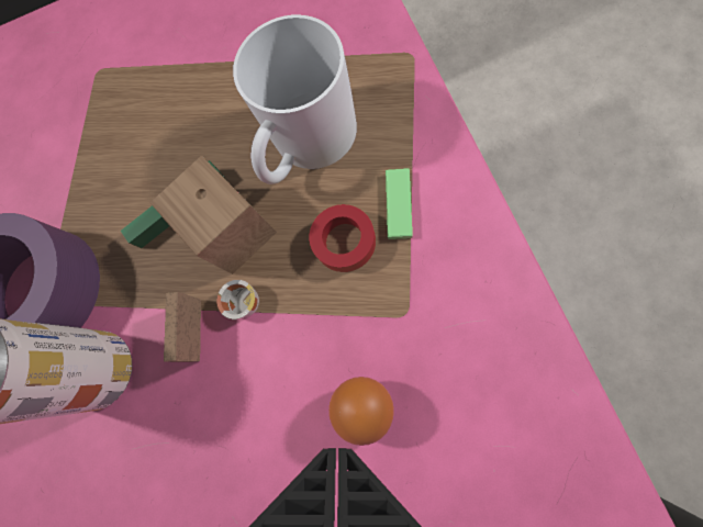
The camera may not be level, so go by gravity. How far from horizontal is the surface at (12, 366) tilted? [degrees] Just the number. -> 89
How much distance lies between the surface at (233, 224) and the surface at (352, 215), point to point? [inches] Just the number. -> 3.7
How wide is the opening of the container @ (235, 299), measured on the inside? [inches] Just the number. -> 1.0
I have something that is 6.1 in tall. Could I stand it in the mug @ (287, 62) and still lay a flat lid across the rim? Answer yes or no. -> no
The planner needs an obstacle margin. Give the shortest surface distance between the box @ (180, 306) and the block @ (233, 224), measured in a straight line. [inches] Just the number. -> 1.3
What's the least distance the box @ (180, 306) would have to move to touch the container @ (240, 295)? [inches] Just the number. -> 0.9
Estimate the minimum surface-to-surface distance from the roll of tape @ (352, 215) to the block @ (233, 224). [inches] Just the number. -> 1.4
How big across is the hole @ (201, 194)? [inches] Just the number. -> 0.3
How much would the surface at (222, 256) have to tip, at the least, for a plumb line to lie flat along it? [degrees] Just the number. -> 0
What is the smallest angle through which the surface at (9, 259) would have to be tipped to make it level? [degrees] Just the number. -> 90
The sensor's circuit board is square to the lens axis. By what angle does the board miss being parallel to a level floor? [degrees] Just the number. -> 16
